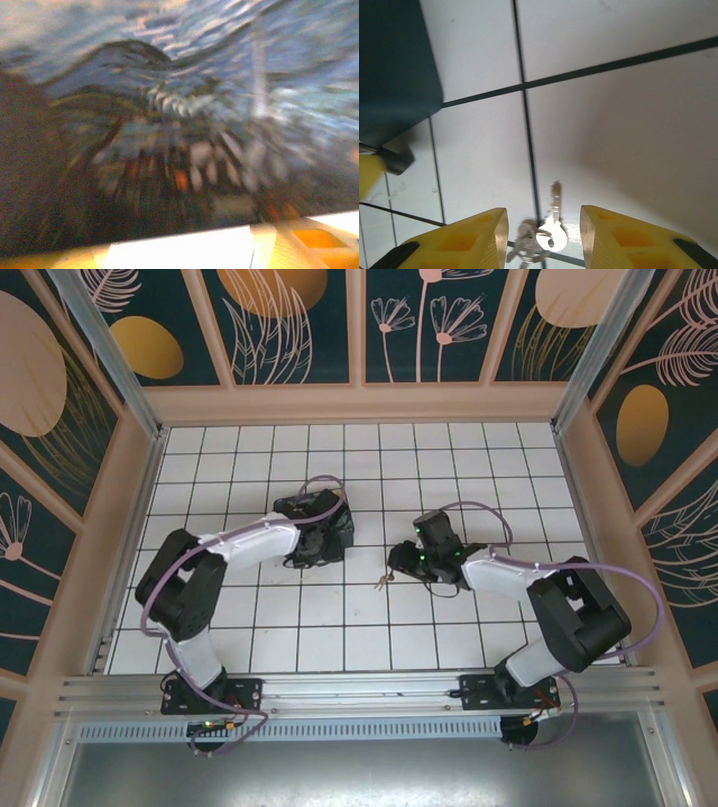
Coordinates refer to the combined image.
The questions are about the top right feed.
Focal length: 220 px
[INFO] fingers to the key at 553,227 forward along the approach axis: 2.2 centimeters
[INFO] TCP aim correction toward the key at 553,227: 0.6 centimeters to the right, 3.1 centimeters down
